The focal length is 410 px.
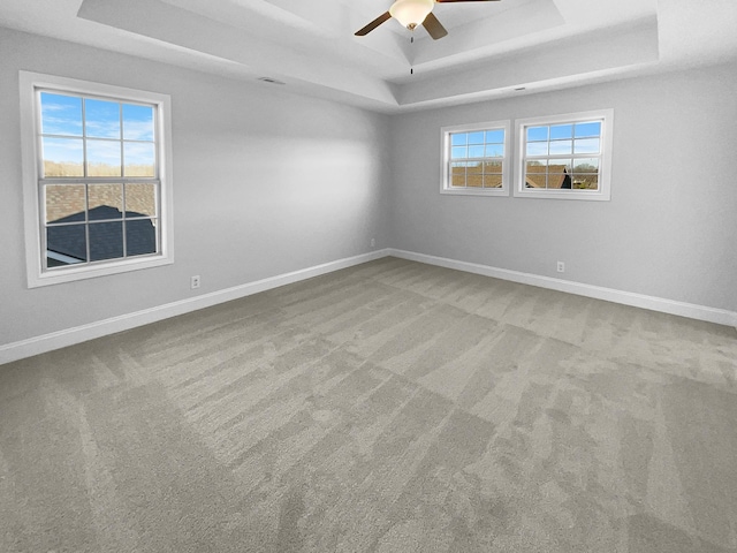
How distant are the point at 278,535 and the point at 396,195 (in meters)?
5.98

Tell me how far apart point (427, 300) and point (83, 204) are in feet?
11.7

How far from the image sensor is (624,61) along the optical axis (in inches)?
156

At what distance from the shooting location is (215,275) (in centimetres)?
467

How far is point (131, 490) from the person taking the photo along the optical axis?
188 centimetres

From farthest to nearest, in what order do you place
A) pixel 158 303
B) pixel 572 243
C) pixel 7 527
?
pixel 572 243 > pixel 158 303 > pixel 7 527

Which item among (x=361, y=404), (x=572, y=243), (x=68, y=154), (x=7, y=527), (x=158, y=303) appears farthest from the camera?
(x=572, y=243)

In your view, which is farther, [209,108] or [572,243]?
[572,243]

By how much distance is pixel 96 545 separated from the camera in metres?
1.59

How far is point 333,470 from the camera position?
2043 mm

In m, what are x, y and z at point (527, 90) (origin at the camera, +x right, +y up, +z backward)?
(1.93, 2.26, -4.97)

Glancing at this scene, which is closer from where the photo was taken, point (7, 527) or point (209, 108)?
point (7, 527)

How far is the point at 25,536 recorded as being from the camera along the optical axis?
1629mm

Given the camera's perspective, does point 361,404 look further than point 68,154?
No

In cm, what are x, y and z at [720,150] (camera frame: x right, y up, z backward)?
(344, 123, -401)

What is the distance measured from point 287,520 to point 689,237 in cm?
471

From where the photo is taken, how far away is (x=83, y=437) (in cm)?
227

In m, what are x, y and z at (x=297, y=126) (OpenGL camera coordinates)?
(-0.92, 1.95, -5.33)

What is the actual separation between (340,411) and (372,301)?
7.58 ft

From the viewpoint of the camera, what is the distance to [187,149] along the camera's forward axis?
418 cm

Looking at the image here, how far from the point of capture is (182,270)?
4.34m

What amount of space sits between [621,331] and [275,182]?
13.7 feet

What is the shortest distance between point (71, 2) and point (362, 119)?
4157 mm
